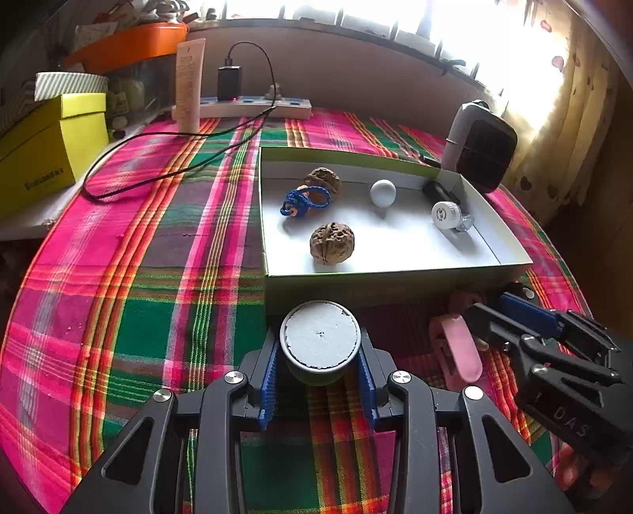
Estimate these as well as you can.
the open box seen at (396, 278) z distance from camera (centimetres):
13
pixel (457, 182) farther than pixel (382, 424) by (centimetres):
19
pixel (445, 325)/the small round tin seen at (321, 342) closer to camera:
small round tin seen at (321, 342)
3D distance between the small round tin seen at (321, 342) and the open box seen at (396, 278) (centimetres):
6
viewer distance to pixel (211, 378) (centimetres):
11
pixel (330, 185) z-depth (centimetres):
19
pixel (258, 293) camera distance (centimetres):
14
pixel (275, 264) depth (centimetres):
16
